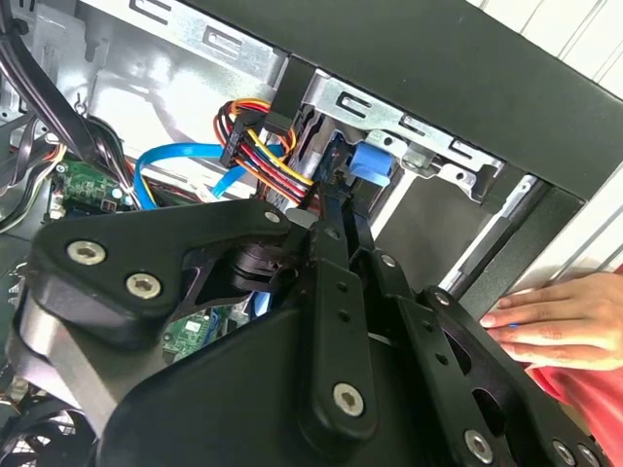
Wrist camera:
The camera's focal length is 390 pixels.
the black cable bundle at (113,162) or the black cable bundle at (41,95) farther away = The black cable bundle at (113,162).
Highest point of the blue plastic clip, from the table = 0.16 meters.
